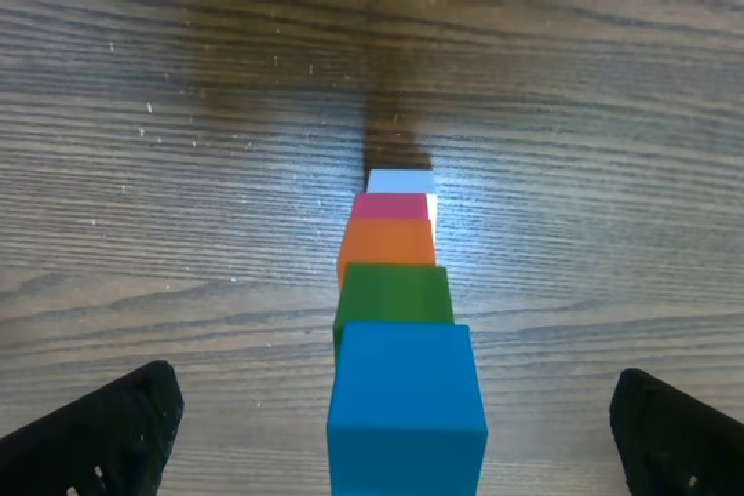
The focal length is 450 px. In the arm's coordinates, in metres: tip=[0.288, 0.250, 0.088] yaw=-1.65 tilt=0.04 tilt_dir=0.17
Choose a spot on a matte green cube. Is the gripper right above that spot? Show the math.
Matte green cube: at (393, 294)
Going straight down, the gripper lands at: (394, 391)
Error right in the picture ≈ -0.001 m
Error up in the picture ≈ 0.014 m
Picture right, in the arm's axes = (cos(yaw), sin(yaw)) = (cos(-1.65), sin(-1.65)) = (-0.079, -0.997)
Picture up, in the arm's axes = (-sin(yaw), cos(yaw)) = (0.997, -0.079)
Move = error right × picture right + error up × picture up = -0.001 × (-0.079, -0.997) + 0.014 × (0.997, -0.079) = (0.014, 0.000) m
New position = tip + move = (0.288, 0.250) + (0.014, 0.000) = (0.302, 0.250) m
Distance to move = √(0.014² + 0.000²) = 0.014 m
Lined up (within 0.02 m)? 0.014 < 0.02, so yes
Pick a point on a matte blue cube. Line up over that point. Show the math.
Matte blue cube: at (418, 438)
Going straight down, the gripper lands at: (394, 391)
Error right in the picture ≈ 0.005 m
Error up in the picture ≈ 0.005 m, after correcting for the viewing angle (in raw pixels, the point is below the landing spot)
Picture right, in the arm's axes = (cos(yaw), sin(yaw)) = (cos(-1.65), sin(-1.65)) = (-0.079, -0.997)
Picture up, in the arm's axes = (-sin(yaw), cos(yaw)) = (0.997, -0.079)
Move = error right × picture right + error up × picture up = 0.005 × (-0.079, -0.997) + 0.005 × (0.997, -0.079) = (0.005, -0.005) m
New position = tip + move = (0.288, 0.250) + (0.005, -0.005) = (0.293, 0.245) m
Distance to move = √(0.005² + (-0.005)²) = 0.007 m
Already lined up (within 0.02 m)? 0.007 < 0.02, so yes
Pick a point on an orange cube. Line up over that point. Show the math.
Orange cube: at (382, 240)
Going straight down, the gripper lands at: (394, 391)
Error right in the picture ≈ -0.004 m
Error up in the picture ≈ 0.019 m
Picture right, in the arm's axes = (cos(yaw), sin(yaw)) = (cos(-1.65), sin(-1.65)) = (-0.079, -0.997)
Picture up, in the arm's axes = (-sin(yaw), cos(yaw)) = (0.997, -0.079)
Move = error right × picture right + error up × picture up = -0.004 × (-0.079, -0.997) + 0.019 × (0.997, -0.079) = (0.019, 0.002) m
New position = tip + move = (0.288, 0.250) + (0.019, 0.002) = (0.307, 0.252) m
Distance to move = √(0.019² + 0.002²) = 0.019 m
Already lined up (within 0.02 m)? 0.019 < 0.02, so yes
